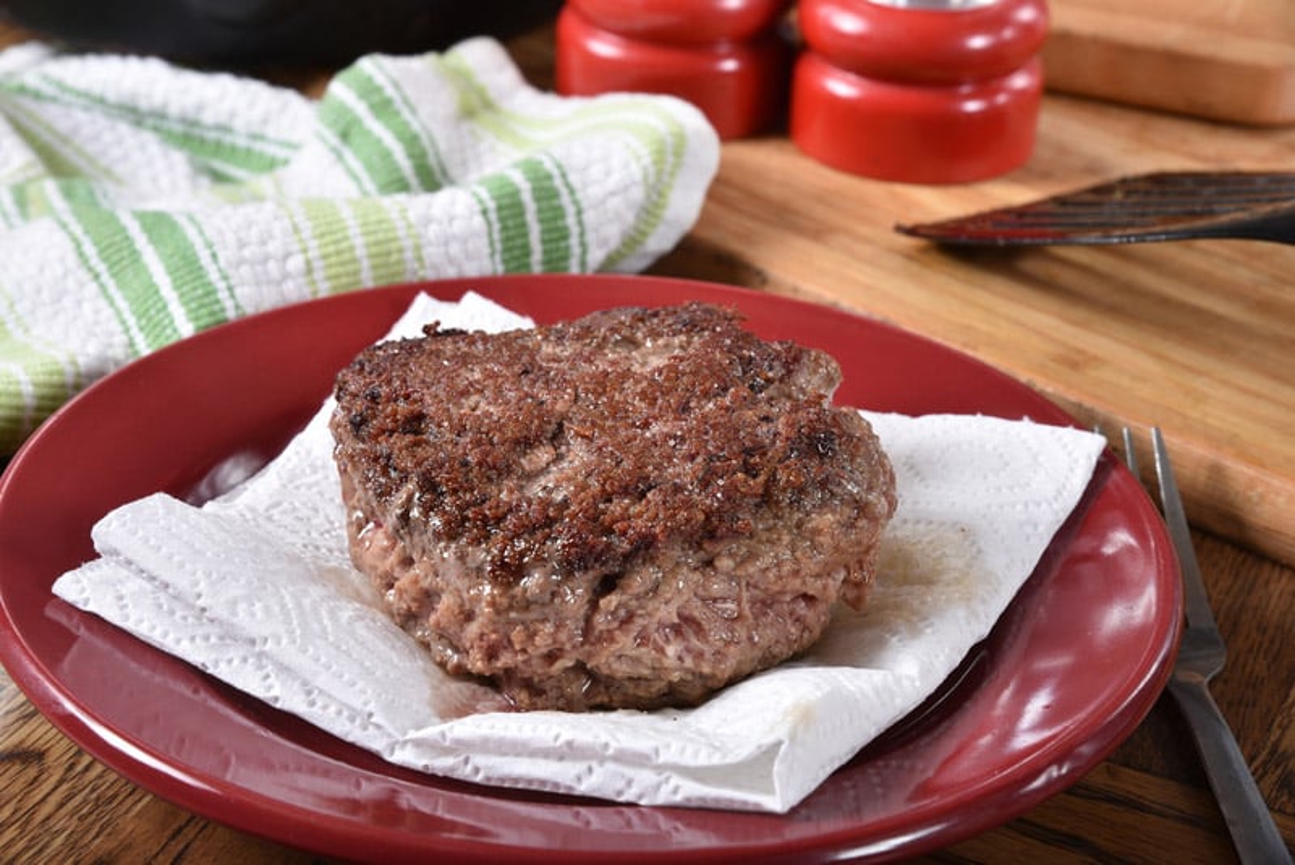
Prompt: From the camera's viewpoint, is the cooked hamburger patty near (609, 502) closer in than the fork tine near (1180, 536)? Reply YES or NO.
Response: YES.

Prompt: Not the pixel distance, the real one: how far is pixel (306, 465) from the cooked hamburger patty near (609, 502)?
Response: 9.4 centimeters.

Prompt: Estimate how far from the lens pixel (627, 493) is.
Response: 39.3 centimeters.

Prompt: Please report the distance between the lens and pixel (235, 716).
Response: 37.4 centimeters.

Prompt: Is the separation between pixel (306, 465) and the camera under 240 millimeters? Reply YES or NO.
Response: NO.

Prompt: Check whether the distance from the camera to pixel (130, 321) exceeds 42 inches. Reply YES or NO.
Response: NO.

